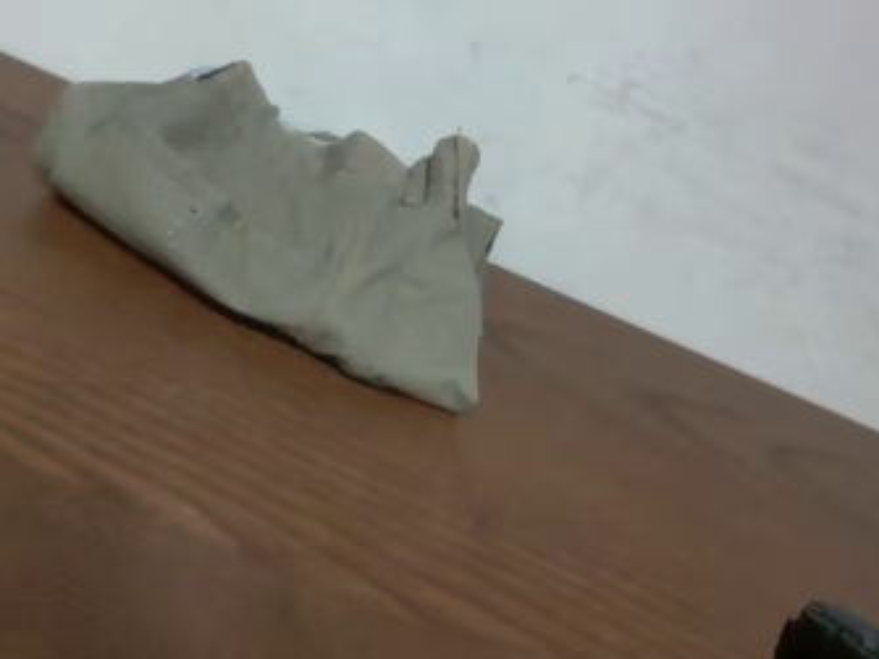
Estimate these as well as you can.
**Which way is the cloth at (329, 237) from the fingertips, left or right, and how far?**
30 millimetres to the left

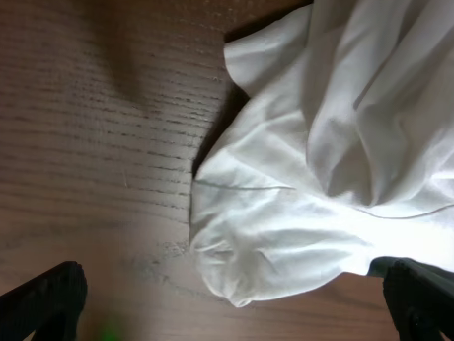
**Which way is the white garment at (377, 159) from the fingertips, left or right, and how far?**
57 millimetres to the right

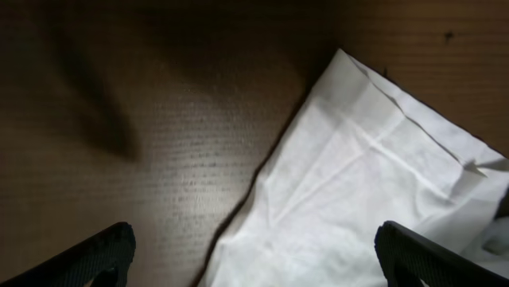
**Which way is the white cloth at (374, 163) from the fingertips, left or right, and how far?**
69 millimetres to the right

